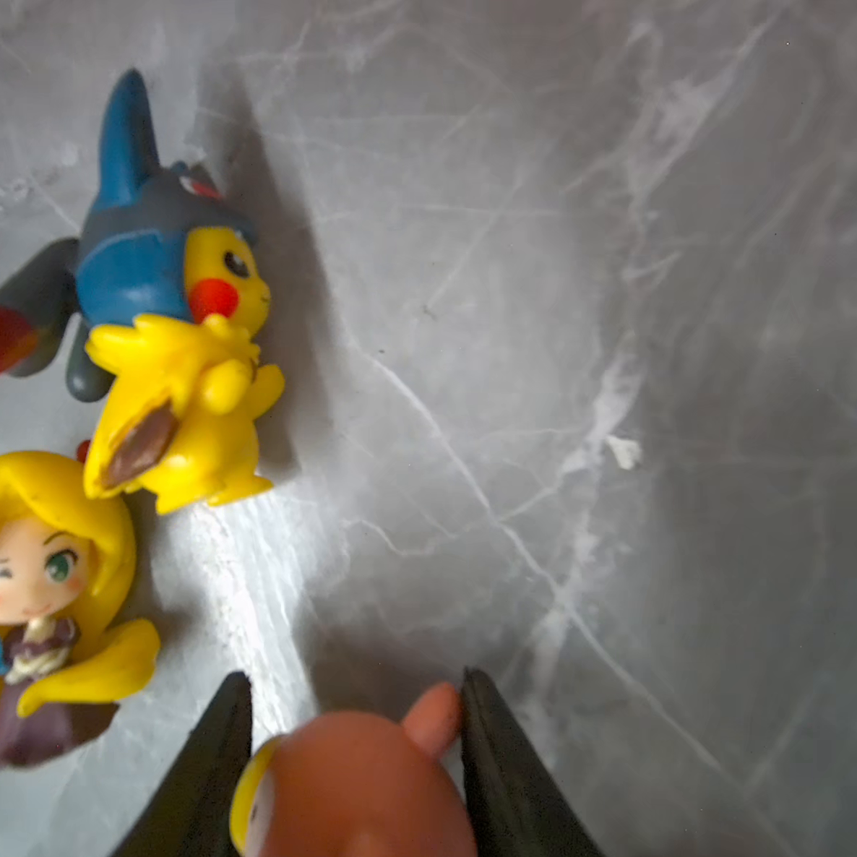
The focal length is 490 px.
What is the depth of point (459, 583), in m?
0.11
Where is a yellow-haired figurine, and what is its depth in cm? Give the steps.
Location: (29, 552)
Edges: (34, 451), (39, 762)
Apparent span = sqrt((39 - 34)**2 + (762 - 451)**2) = 311 px
Actual span ~ 5.6 cm
Distance from the camera = focal length * actual span / apparent span = 490 * 5.6 / 311 = 8.8 cm
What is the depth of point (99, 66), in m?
0.12
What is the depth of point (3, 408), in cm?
12.7
